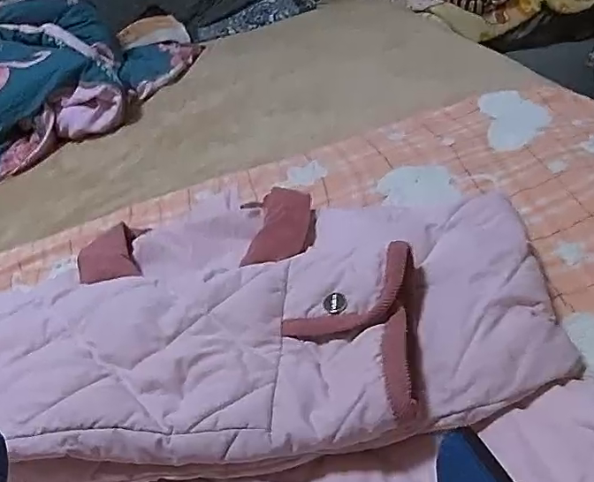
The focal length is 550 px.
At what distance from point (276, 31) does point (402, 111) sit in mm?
916

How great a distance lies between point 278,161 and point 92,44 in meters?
0.909

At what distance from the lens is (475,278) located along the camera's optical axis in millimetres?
333

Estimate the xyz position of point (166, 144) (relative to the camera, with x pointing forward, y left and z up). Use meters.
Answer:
(0.907, 0.221, 0.169)

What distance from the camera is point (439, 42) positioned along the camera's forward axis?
102.0 cm

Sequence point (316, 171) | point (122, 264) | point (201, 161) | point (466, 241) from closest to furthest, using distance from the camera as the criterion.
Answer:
point (466, 241), point (122, 264), point (316, 171), point (201, 161)

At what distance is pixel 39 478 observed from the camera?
0.951 ft

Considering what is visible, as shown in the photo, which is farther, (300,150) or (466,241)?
(300,150)

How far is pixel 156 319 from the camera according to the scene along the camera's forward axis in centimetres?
34.8

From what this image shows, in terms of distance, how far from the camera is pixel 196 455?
0.895 feet

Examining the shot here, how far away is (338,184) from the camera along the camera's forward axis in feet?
2.032

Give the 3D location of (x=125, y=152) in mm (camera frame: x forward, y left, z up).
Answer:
(935, 305, 164)

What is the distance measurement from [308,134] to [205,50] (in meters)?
0.931

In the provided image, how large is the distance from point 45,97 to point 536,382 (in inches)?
44.40

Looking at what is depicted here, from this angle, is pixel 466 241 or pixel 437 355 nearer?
pixel 437 355

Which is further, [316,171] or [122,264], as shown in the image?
[316,171]

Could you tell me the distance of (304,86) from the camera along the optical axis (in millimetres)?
982

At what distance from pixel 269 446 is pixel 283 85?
859mm

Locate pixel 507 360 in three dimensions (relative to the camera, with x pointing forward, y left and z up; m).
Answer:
(0.281, -0.119, -0.064)

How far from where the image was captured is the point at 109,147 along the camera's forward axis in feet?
3.275

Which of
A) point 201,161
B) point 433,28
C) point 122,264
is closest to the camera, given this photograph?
point 122,264

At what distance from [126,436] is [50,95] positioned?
101.9cm

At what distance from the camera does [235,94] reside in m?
1.058
